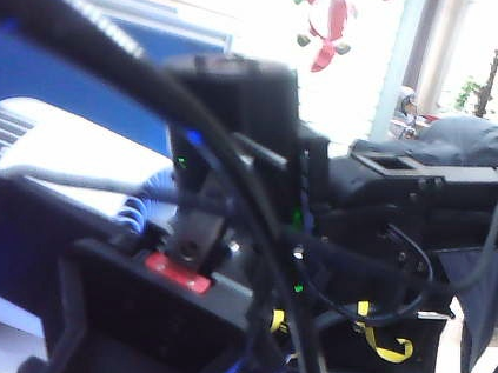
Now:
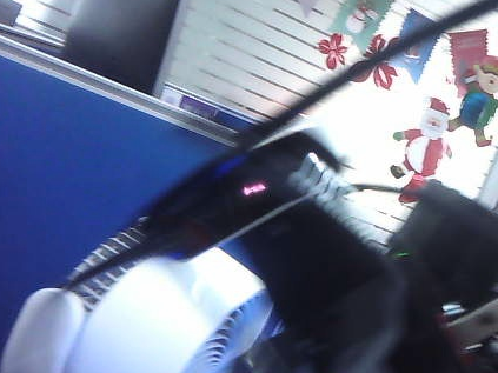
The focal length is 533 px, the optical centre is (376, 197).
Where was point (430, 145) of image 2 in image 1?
[332, 5]
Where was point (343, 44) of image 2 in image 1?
out of view
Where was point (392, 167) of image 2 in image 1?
[297, 35]
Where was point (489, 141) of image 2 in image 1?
out of view
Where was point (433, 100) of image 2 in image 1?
out of view
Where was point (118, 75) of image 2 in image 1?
out of view
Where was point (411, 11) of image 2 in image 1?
out of view
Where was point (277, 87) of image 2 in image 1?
out of view
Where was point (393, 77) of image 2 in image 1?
out of view
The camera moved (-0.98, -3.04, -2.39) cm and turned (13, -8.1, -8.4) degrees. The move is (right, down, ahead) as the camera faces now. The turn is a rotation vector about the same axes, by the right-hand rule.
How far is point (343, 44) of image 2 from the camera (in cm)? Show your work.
Match in image 1: out of view, so can't triangulate
Depth ≈ 176.2 cm
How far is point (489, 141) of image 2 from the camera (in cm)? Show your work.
Match in image 1: out of view, so can't triangulate
Depth ≈ 190.1 cm
